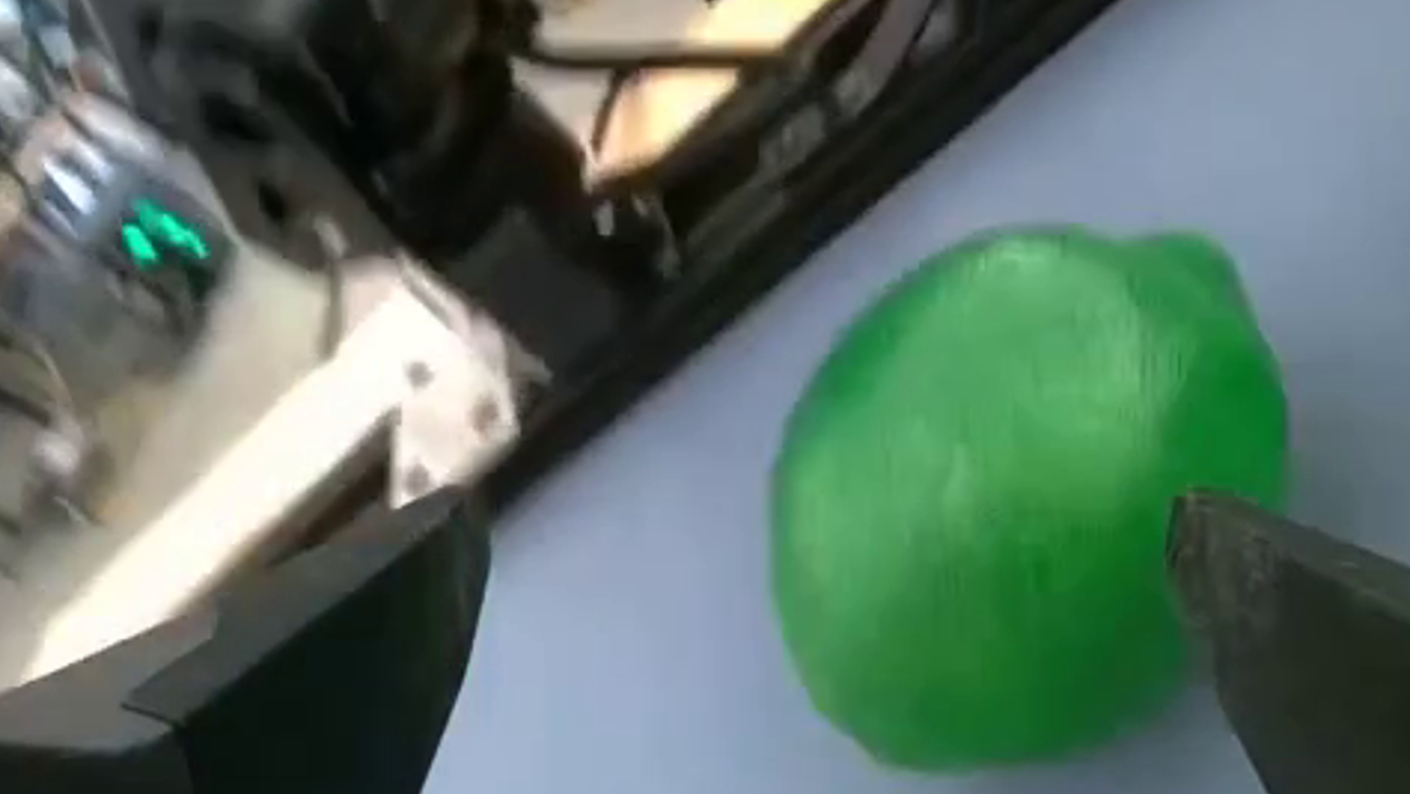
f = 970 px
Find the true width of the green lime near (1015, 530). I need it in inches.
2.6 inches

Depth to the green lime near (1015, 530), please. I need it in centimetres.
11.9 centimetres

